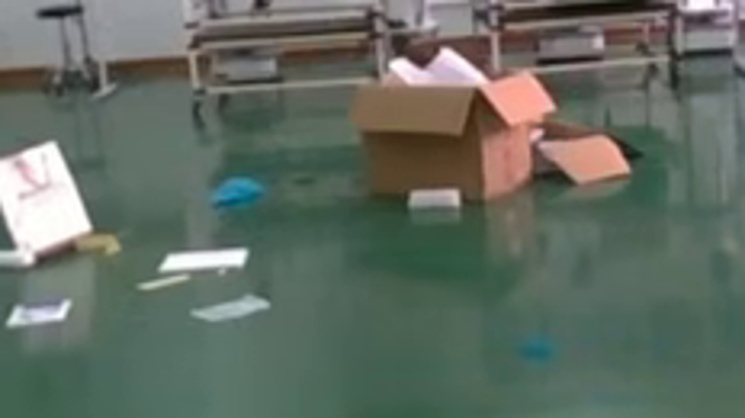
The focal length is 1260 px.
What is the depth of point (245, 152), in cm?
550.6
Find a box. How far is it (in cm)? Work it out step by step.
Position in the image: (428, 133)
Endpoints: (365, 143), (529, 135)
Apparent span = √((529 - 365)² + (143 - 135)²) = 164 px
Physical span ≈ 55.9 cm
Distance = focal length · physical span / apparent span = 1260 · 55.9 / 164 = 429.5 cm
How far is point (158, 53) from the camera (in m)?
6.955
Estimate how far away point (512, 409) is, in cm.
293.8
